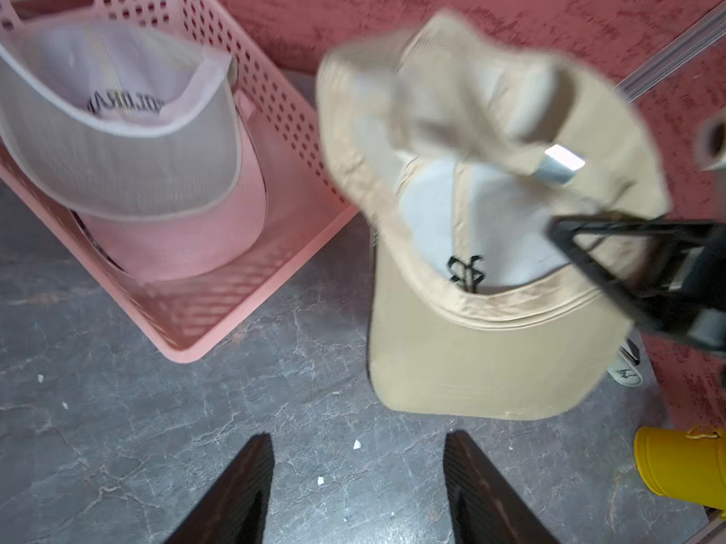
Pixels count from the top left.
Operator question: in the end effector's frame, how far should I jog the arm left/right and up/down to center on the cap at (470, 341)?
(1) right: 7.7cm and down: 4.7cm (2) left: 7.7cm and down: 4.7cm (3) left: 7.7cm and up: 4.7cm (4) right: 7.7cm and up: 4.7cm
1
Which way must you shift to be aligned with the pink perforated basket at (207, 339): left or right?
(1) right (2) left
2
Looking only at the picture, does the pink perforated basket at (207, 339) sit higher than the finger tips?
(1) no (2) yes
2
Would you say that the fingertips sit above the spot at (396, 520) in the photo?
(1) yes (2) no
1
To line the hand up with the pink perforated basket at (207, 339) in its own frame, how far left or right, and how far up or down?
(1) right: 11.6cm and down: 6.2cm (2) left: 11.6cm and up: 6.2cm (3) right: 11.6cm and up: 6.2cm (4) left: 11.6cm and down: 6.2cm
4
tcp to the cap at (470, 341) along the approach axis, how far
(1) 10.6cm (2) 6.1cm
1
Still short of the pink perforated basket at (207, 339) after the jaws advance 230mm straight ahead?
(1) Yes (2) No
2
